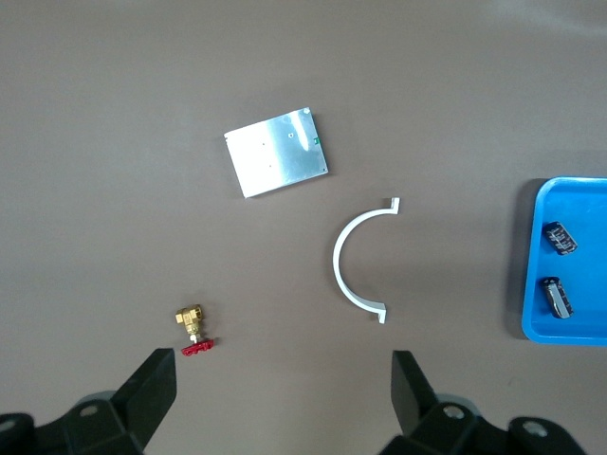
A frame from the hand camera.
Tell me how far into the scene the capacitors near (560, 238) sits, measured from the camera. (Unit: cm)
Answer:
55.8 cm
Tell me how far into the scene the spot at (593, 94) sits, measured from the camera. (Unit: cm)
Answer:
56.0 cm
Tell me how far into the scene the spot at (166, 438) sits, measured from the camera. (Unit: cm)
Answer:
64.0 cm
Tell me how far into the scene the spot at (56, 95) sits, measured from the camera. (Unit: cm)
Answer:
57.0 cm
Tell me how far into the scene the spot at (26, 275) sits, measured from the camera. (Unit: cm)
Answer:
60.6 cm
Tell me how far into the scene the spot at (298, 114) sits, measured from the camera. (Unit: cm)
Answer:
53.3 cm
